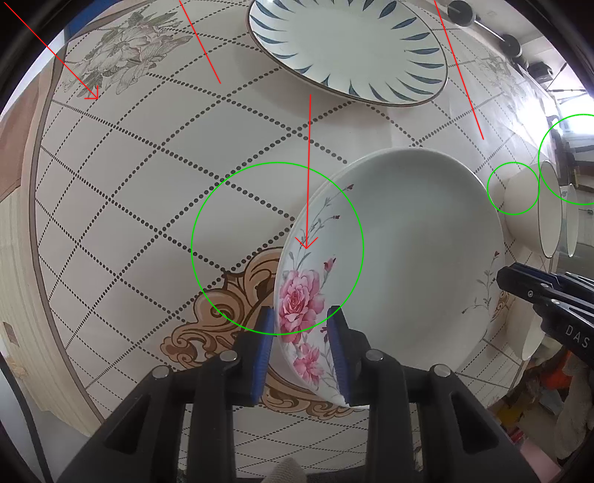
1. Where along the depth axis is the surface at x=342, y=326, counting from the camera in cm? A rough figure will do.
9 centimeters.
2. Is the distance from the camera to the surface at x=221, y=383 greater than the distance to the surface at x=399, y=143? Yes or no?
No.
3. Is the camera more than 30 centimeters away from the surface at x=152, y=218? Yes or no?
No.
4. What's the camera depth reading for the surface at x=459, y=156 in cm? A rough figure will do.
16 centimeters.
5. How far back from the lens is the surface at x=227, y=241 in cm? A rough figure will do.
16 centimeters.
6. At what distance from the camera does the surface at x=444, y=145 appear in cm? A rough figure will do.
16 centimeters.
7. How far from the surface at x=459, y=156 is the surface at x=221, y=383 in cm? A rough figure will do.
25 centimeters.
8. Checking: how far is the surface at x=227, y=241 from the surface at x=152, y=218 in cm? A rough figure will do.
6 centimeters.
